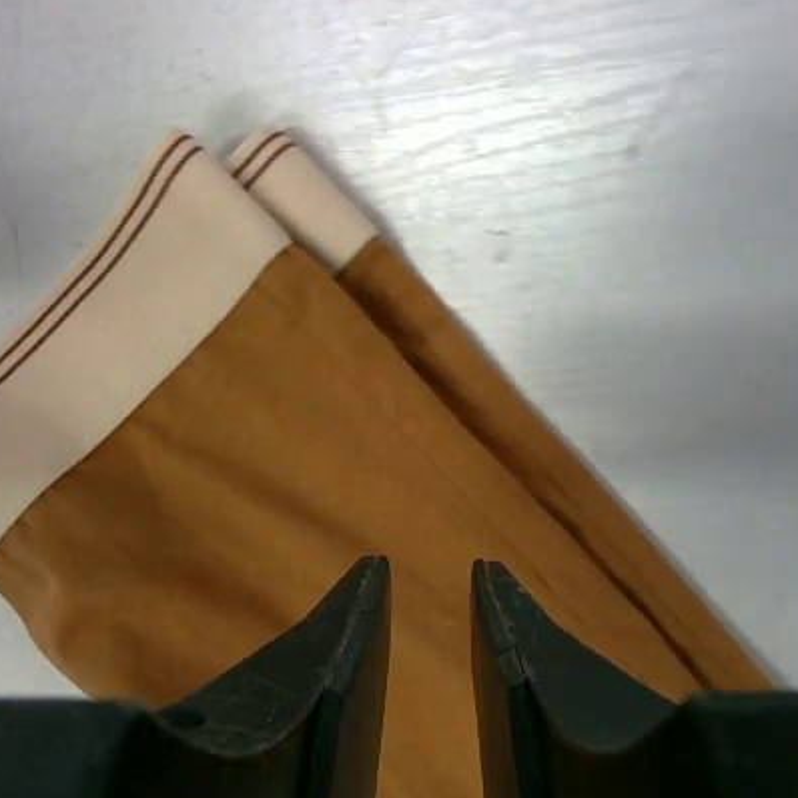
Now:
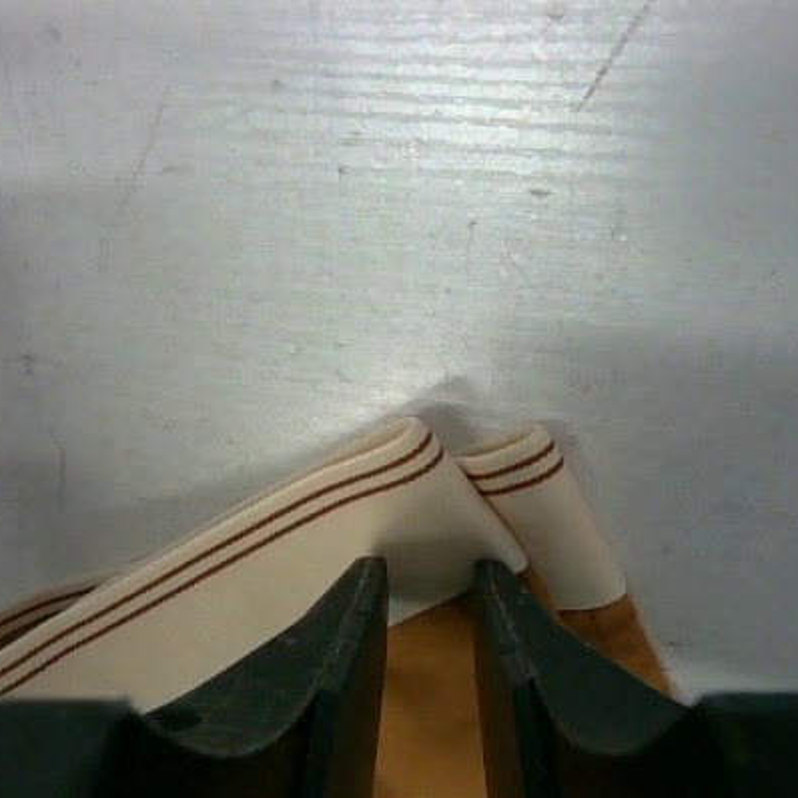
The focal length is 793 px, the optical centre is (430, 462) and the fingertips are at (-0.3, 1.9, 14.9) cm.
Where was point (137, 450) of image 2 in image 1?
[69, 201]
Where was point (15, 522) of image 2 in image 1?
out of view
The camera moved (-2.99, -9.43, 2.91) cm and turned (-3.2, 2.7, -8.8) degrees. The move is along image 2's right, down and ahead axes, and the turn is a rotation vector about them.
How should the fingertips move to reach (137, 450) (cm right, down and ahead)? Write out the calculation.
Same point in image 1: (69, 201)
Lens distortion: small
Corrected for the turn = (69, 201) rotated by (3.2, -2.7, 8.8) degrees = (64, 87)
Disparity in y = 87 - 450 = -363 px
Pixels from centre = 87 - 462 = -375 px
Depth = (focal length * move down - pixels from centre * move ahead) / disparity = (793 * (-9.43) - (-375) * 2.91) / (-363) = (-7477.99 - (-1091.25)) / (-363) = -6386.74 / (-363) = 17.6 cm
Right of the camera = (x - centre x) * depth / focal length = (137 - 430) * 17.6 / 793 = -6.5 cm
Down from the camera = (y - centre y) * depth / focal length = (450 - 462) * 17.6 / 793 = -0.3 cm
Offset = (right, down, depth) - fingertips = (-6.5, -0.3, 17.6) - (-0.3, 1.9, 14.9) = (-6.2, -2.2, 2.7) cm
Between the fingers? no
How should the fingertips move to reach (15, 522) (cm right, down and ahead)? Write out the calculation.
Same point in image 1: out of view, so can't triangulate
Depth ~ 19.3 cm
Right of the camera = (x - centre x) * depth / focal length = (15 - 430) * 19.3 / 793 = -10.1 cm
Down from the camera = (y - centre y) * depth / focal length = (522 - 462) * 19.3 / 793 = 1.5 cm
Offset = (right, down, depth) - fingertips = (-10.1, 1.5, 19.3) - (-0.3, 1.9, 14.9) = (-9.8, -0.4, 4.4) cm
Between the fingers? no
